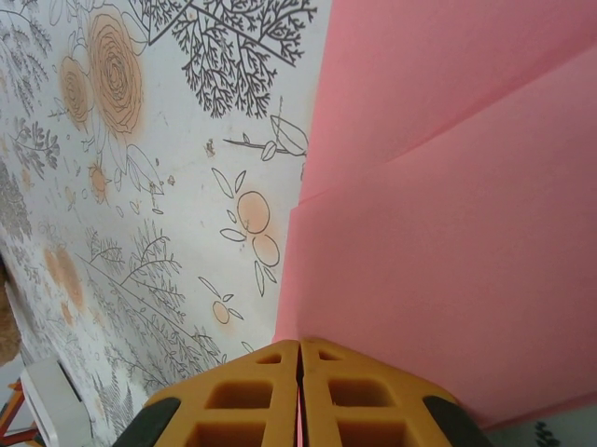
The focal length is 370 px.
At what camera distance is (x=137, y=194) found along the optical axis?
13.8 centimetres

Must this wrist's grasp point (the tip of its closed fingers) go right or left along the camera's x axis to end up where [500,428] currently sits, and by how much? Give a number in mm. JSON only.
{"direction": "right", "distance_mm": 34}

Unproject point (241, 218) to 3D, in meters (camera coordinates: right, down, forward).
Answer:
(-0.015, -0.001, 0.098)

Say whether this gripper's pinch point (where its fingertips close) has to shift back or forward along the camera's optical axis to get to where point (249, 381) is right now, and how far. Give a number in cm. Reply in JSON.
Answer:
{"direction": "back", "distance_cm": 2.2}

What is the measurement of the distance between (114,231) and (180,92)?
0.297 ft

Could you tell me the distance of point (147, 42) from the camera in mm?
106

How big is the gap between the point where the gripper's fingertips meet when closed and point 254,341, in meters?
0.021

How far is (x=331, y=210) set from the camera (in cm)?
7.5

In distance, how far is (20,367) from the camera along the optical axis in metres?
0.620

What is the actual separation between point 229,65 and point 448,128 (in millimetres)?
54

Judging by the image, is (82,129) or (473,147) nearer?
(473,147)

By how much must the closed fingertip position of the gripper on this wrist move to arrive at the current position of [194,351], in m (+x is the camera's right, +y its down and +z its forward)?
(-0.041, 0.015, 0.047)

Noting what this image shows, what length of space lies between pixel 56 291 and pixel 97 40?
0.234 meters

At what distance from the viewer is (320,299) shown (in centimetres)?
8.3

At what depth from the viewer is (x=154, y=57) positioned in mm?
106

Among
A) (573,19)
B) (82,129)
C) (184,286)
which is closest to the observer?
(573,19)

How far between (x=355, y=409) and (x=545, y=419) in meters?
0.030

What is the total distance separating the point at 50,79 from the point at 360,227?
0.570 ft

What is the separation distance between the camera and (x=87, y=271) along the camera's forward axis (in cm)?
21.3

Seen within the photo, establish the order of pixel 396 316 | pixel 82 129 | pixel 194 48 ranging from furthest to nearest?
pixel 82 129
pixel 194 48
pixel 396 316

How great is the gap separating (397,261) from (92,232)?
0.171 meters

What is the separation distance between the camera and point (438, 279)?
0.205ft

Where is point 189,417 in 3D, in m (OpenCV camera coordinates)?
(-0.018, 0.031, 0.058)

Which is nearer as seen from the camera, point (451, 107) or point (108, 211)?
point (451, 107)

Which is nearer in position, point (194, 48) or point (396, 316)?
point (396, 316)

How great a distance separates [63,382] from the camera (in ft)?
1.149

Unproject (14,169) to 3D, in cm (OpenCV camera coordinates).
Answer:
(-21.4, -4.0, 27.3)
